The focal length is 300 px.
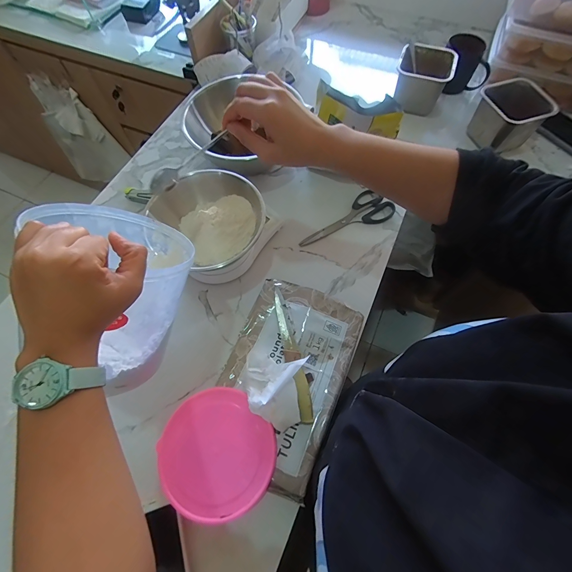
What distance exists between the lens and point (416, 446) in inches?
7.27

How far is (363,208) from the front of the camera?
0.594m

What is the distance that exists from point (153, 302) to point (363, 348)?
106.9 centimetres

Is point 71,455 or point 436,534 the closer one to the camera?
point 436,534

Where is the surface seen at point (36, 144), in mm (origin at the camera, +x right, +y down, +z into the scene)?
(-1267, -718, 1546)

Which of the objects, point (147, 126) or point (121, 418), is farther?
point (147, 126)

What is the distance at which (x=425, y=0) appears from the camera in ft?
2.787

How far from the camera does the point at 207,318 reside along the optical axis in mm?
526

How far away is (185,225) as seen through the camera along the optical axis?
1.757 ft

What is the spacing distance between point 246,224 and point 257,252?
0.181 feet

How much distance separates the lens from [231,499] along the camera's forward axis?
39.4 cm

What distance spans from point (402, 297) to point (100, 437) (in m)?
1.280

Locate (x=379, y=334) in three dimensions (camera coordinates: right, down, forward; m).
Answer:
(0.405, 0.210, 1.314)

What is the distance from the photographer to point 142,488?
16.53 inches

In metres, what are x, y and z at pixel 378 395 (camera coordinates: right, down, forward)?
(0.071, 0.084, 0.234)

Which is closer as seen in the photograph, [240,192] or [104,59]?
[240,192]

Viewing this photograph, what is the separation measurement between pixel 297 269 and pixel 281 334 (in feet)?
0.437

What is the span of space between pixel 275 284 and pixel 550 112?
24.37 inches

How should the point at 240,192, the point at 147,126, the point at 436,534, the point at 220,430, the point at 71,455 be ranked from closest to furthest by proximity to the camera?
the point at 436,534
the point at 71,455
the point at 220,430
the point at 240,192
the point at 147,126

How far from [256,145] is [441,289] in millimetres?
1079

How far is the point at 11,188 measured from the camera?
6.996 feet

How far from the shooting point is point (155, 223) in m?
0.397

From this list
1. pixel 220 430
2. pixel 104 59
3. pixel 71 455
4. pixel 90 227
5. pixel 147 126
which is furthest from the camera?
pixel 147 126
